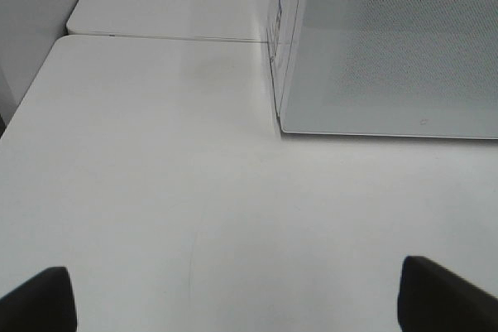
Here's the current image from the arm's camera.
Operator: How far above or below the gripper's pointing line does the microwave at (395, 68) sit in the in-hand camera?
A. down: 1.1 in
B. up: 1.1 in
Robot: B
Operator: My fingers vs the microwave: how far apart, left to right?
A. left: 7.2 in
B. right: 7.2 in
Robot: B
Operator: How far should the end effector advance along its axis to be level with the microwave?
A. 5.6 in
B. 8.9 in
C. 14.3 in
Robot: C
